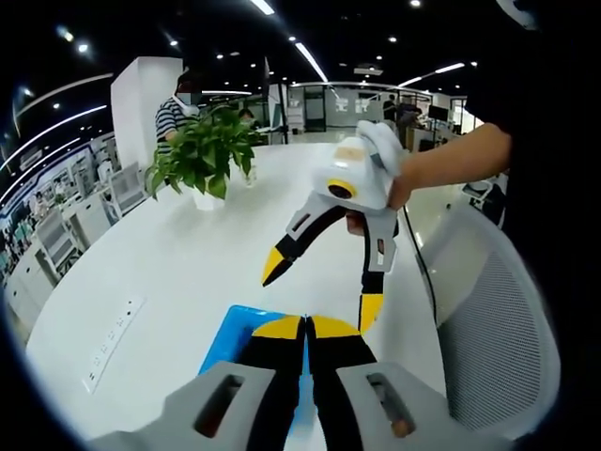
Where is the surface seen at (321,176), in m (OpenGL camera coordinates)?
(0.015, 0.044, -0.168)

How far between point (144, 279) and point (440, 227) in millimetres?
704

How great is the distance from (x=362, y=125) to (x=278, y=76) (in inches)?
232.84

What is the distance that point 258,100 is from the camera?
16.589 feet

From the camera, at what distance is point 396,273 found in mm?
360

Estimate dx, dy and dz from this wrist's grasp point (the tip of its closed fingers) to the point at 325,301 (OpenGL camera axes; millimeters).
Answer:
(33, -70, -209)

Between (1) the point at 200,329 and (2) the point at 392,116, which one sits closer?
(1) the point at 200,329

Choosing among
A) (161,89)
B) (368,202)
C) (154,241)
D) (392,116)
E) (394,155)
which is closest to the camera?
(394,155)

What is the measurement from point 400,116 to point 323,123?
2430 mm

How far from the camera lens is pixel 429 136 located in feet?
13.07

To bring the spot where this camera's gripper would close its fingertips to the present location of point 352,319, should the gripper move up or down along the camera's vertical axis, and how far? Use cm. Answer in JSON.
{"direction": "down", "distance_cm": 9.2}

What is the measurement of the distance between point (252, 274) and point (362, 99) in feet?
20.73

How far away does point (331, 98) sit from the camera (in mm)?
5169

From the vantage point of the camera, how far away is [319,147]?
1.45 meters

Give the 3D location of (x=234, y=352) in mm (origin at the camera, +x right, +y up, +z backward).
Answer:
(-104, -188, -238)

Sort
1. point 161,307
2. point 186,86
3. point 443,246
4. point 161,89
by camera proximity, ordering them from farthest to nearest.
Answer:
point 161,89
point 186,86
point 443,246
point 161,307

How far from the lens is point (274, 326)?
9.3 centimetres

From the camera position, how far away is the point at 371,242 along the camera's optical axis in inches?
7.52

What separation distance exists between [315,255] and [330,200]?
230 millimetres

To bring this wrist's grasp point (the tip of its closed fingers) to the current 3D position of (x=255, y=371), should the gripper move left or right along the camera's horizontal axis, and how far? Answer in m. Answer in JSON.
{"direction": "left", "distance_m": 0.020}

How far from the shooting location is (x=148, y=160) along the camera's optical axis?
209.8cm

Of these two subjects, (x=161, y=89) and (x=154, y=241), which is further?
(x=161, y=89)

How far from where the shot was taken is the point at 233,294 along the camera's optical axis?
0.34m

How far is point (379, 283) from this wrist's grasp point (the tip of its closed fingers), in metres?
0.10

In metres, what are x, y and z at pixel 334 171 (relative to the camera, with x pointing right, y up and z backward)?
(0.025, 0.045, -0.157)

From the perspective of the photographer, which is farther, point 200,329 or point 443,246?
point 443,246

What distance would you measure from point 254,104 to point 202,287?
6.29m
